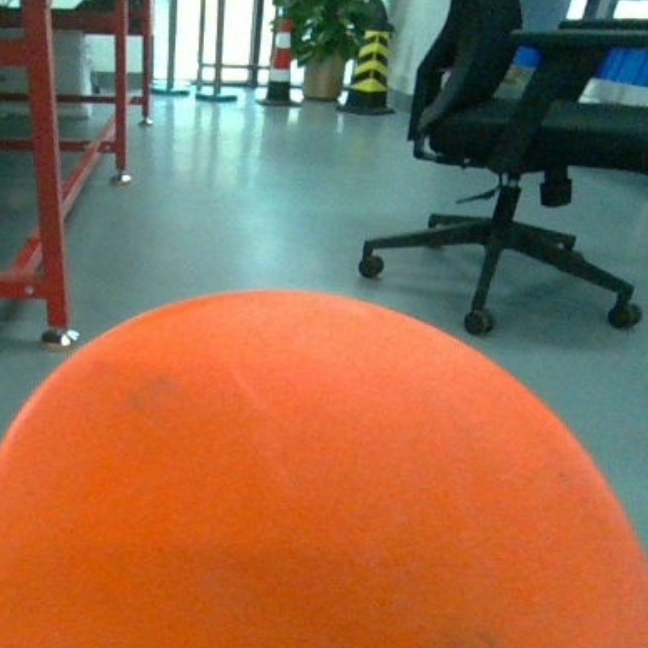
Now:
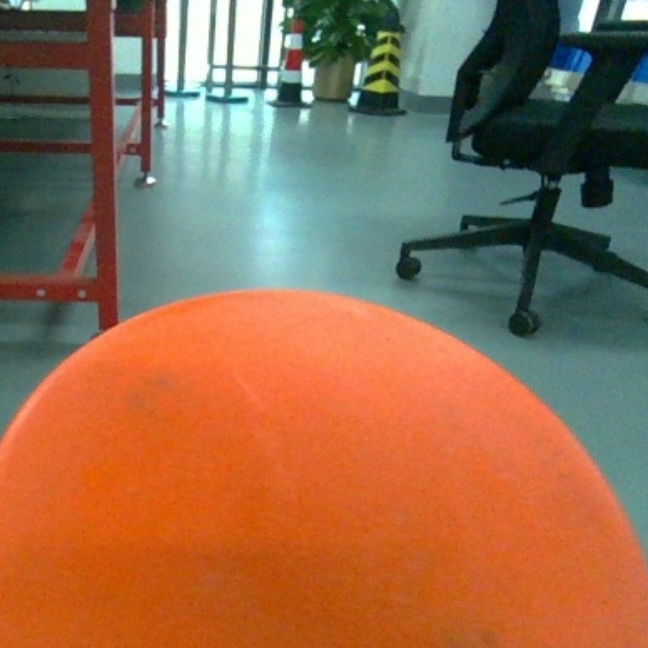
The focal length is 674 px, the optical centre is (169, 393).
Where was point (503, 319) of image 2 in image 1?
[460, 318]
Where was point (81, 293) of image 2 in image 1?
[28, 289]
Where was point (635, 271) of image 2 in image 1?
[594, 270]
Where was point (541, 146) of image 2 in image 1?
[495, 144]
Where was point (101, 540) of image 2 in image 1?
moved
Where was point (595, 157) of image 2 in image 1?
[551, 156]
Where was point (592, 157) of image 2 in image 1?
[547, 156]
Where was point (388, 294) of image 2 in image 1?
[348, 293]
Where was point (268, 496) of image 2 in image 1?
moved
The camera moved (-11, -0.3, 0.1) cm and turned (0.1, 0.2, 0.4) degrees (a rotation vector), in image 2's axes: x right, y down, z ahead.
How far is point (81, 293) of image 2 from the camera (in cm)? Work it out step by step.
Match in image 1: (28, 289)
Lens distortion: small
With the camera's turn undone = (28, 289) rotated by (-0.1, -0.2, -0.4) degrees = (25, 291)
Shift in x = 25 - 81 = -56 px
Pixels from centre = 25 - 169 = -144 px
Depth = (focal length · move right - pixels from centre · move ahead) / shift = (674 · (-11) - (-144) · 0.1) / (-56) = (-7414 - (-14.4)) / (-56) = -7399.6 / (-56) = 132.1 cm
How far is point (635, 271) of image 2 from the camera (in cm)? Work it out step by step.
Match in image 1: (594, 270)
Lens distortion: too large to triangulate
Depth ≈ 158.3 cm
